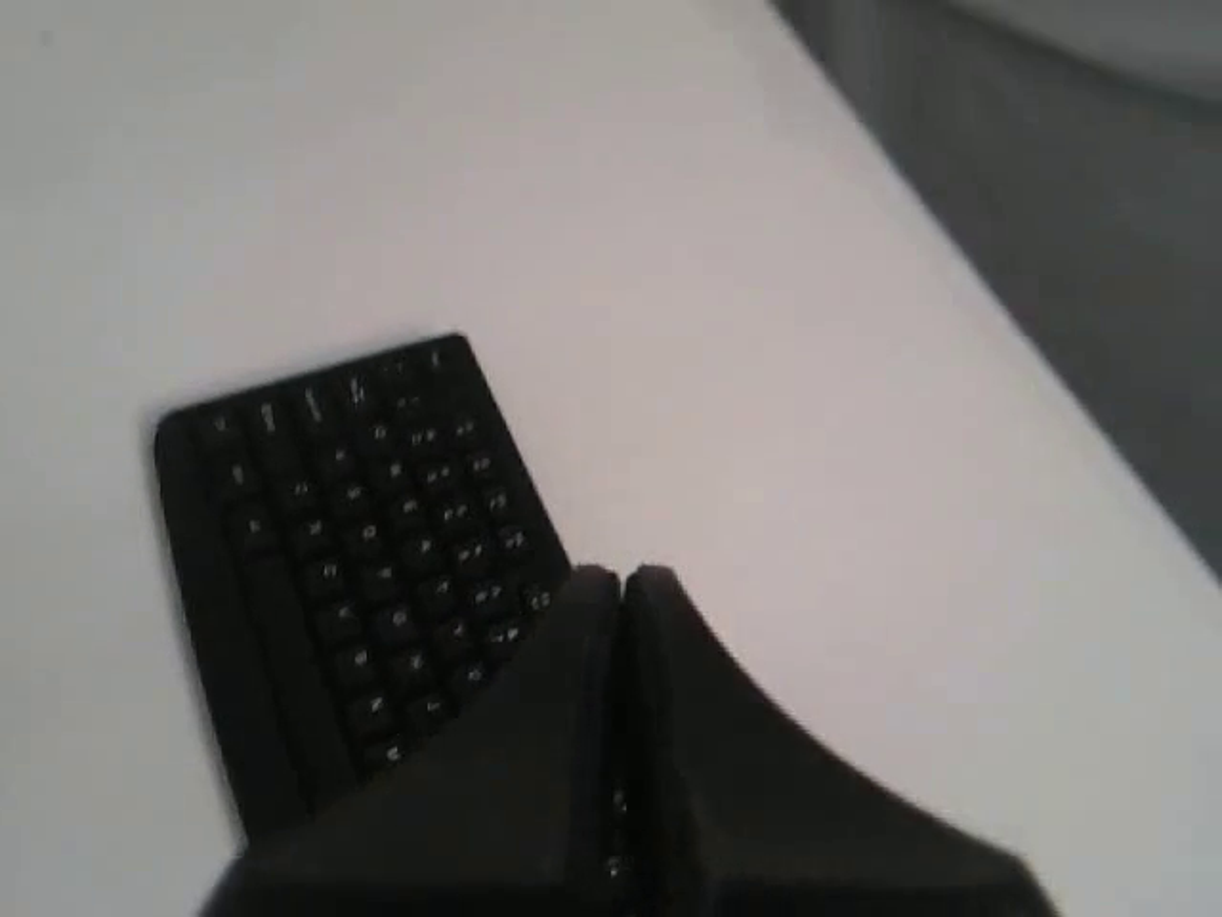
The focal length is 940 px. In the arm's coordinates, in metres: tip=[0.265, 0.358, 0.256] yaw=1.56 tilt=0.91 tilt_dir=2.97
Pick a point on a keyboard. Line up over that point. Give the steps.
Keyboard: at (361, 554)
Spot straight below the gripper: (444, 883)
Error right in the picture ~ -0.046 m
Error up in the picture ~ 0.119 m
Picture right, in the arm's axes = (cos(yaw), sin(yaw)) = (cos(1.56), sin(1.56)) = (0.011, 1.000)
Picture up, in the arm's axes = (-sin(yaw), cos(yaw)) = (-1.000, 0.011)
Move = error right * picture right + error up * picture up = -0.046 * (0.011, 1.000) + 0.119 * (-1.000, 0.011) = (-0.120, -0.045) m
Goal = tip + move = (0.265, 0.358) + (-0.120, -0.045) = (0.145, 0.313) m
Distance to move = sqrt((-0.120)**2 + (-0.045)**2) = 0.128 m
Lined up before the move (within 0.02 m)? 0.128 >= 0.02, so no
